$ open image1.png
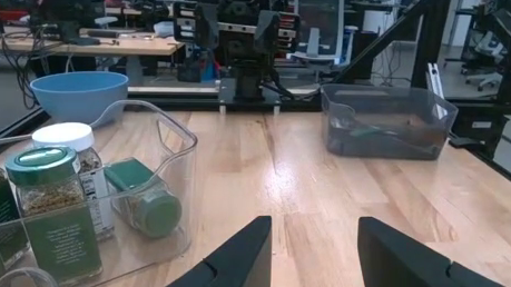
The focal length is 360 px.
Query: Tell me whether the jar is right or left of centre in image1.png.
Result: Left.
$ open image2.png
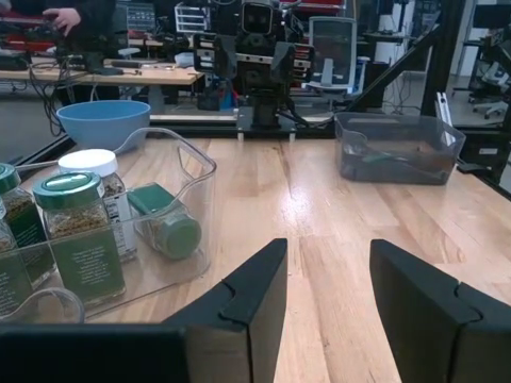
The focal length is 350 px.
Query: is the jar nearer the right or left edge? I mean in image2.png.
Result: Left.
